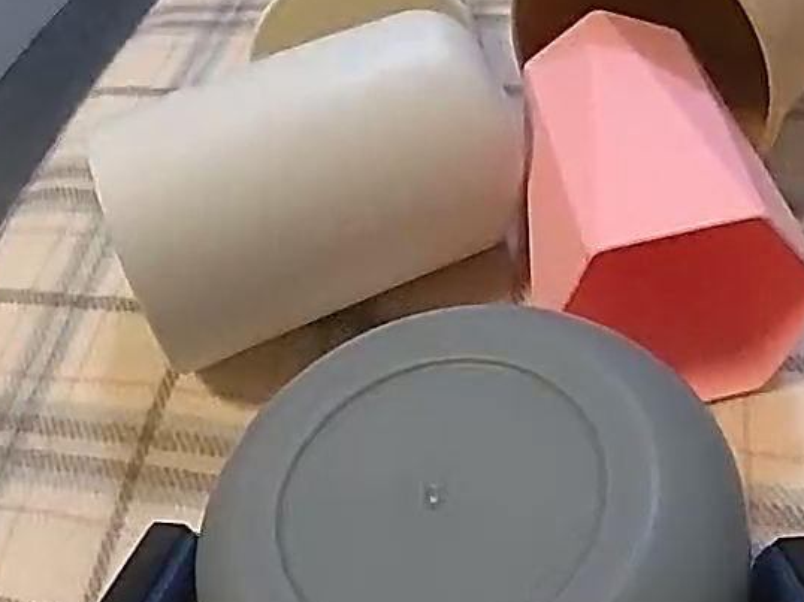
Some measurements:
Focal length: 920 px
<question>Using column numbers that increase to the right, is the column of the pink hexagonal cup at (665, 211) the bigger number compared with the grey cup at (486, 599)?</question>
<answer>yes</answer>
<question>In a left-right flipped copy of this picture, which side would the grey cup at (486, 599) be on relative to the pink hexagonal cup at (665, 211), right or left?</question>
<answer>right</answer>
